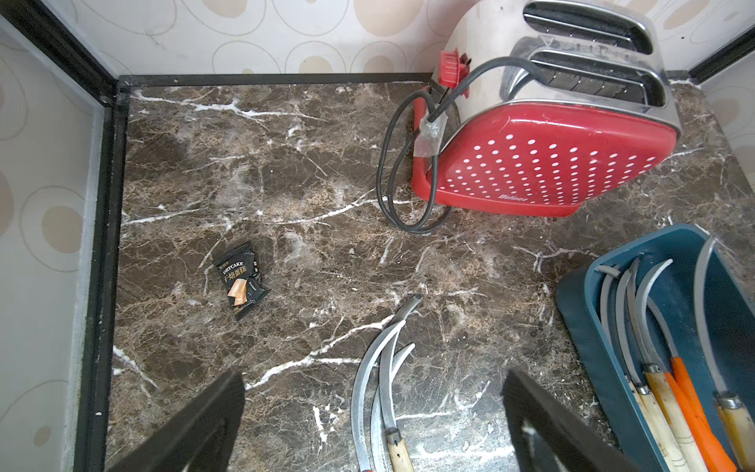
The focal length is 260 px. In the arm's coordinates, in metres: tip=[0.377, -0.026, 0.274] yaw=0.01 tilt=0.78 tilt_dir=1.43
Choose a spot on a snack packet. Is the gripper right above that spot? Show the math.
Snack packet: at (241, 284)
Going straight down, the gripper lands at: (345, 339)
Gap right in the image ≈ -0.131 m
Gap up in the image ≈ 0.062 m
Image right, in the arm's axes = (cos(yaw), sin(yaw)) = (cos(0.01), sin(0.01)) = (1.000, 0.010)
Image up, in the arm's axes = (-sin(yaw), cos(yaw)) = (-0.010, 1.000)
Move = gap right × image right + gap up × image up = -0.131 × (1.000, 0.010) + 0.062 × (-0.010, 1.000) = (-0.132, 0.061) m
New position = tip + move = (0.377, -0.026) + (-0.132, 0.061) = (0.245, 0.035) m
Length of the move = √((-0.132)² + 0.061²) = 0.145 m
Lined up (within 0.02 m)? 0.145 ≥ 0.02, so no
